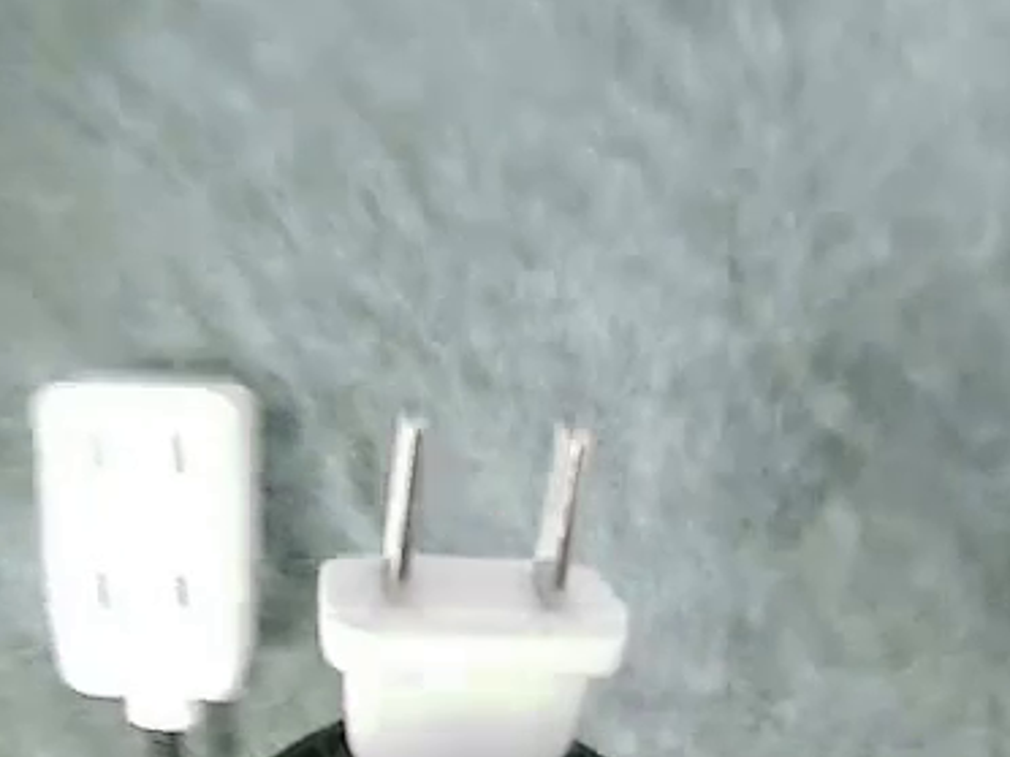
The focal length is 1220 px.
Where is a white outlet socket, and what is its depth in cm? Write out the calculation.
Location: (147, 576)
Opposite edges: (146, 378), (146, 728)
Size in the image = 728 - 378 = 350 px
Physical size ~ 5.8 cm
Depth = focal length * physical size / size in the image = 1220 * 5.8 / 350 = 20.2 cm
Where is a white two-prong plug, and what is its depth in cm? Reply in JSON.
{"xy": [465, 647], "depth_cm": 10.5}
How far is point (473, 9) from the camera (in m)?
0.178
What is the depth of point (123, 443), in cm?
18.5
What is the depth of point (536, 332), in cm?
19.8
